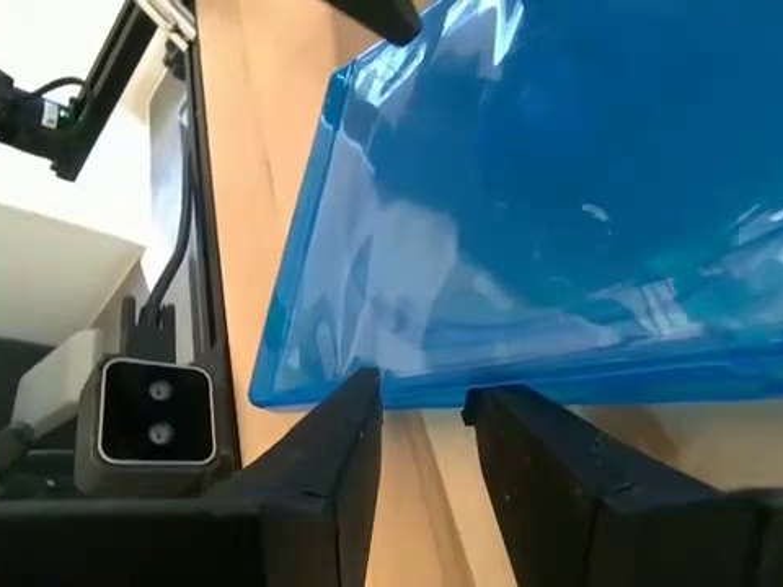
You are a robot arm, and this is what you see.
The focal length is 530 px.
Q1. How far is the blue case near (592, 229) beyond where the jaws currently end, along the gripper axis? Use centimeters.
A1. The blue case near (592, 229): 2.7 cm.

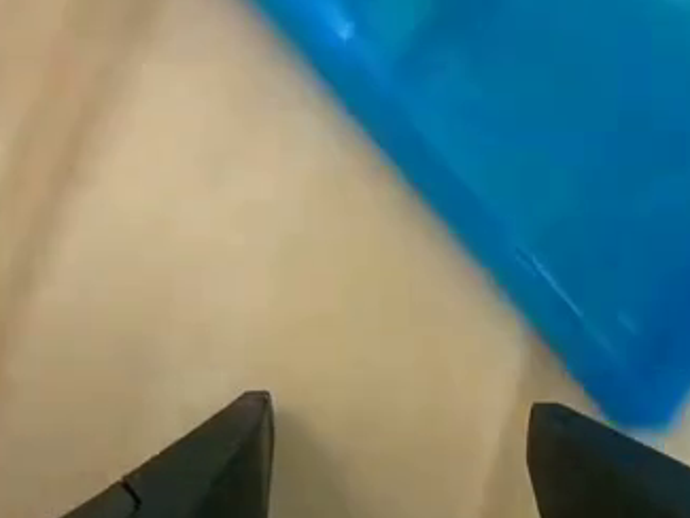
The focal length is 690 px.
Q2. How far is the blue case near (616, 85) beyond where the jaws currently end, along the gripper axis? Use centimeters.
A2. The blue case near (616, 85): 3.9 cm.

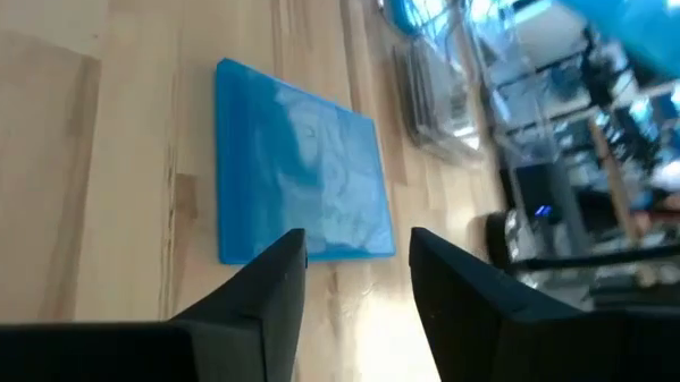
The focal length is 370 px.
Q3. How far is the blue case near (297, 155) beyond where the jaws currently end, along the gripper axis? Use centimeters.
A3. The blue case near (297, 155): 17.3 cm.

